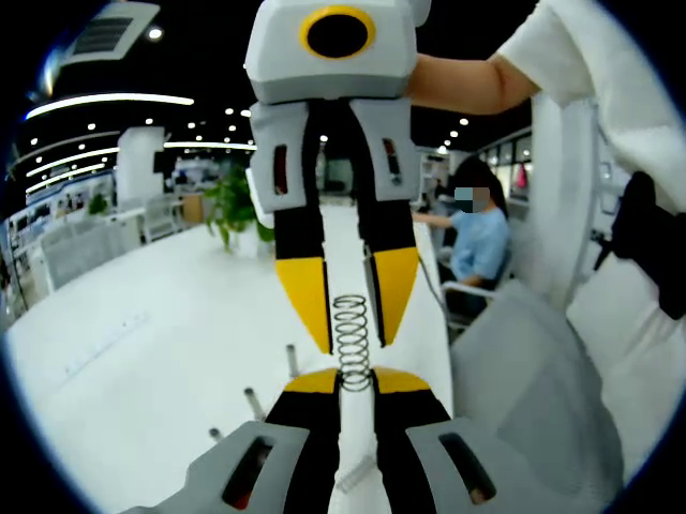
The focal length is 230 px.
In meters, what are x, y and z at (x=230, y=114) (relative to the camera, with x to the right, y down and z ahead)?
(-2.757, -3.418, 3.891)

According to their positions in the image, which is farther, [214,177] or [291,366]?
[214,177]

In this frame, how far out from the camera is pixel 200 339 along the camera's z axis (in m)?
0.31

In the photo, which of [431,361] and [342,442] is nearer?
[342,442]

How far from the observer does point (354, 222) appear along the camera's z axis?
1.24 metres

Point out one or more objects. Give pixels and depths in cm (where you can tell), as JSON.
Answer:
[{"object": "spring", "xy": [352, 327]}, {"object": "seated person", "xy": [476, 241], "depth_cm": 93.3}]

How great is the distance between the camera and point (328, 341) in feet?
0.32

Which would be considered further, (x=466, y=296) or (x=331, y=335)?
(x=466, y=296)

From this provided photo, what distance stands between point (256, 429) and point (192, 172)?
604.4 cm

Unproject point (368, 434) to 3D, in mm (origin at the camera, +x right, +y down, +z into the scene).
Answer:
(20, 193, 201)

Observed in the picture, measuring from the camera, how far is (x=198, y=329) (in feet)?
1.10

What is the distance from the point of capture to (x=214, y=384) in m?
0.24

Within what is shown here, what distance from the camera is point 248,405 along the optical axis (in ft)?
0.72

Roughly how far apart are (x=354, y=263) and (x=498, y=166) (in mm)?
4826

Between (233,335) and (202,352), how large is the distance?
2.61 inches

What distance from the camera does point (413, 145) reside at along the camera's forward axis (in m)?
0.10

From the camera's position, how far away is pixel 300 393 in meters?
0.08

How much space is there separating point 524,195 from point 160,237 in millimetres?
4588
